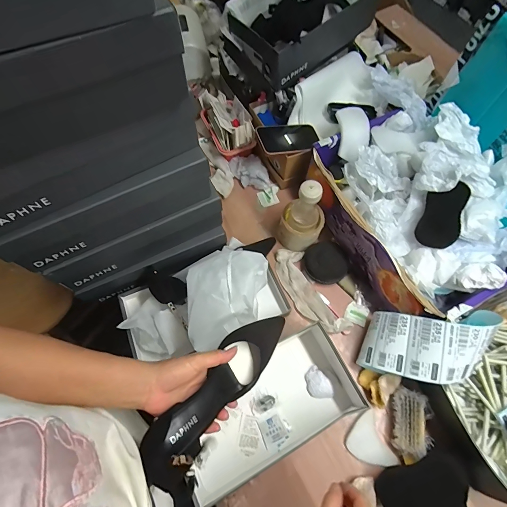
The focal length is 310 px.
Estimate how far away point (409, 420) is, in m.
0.52
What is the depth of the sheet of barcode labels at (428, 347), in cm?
52.3
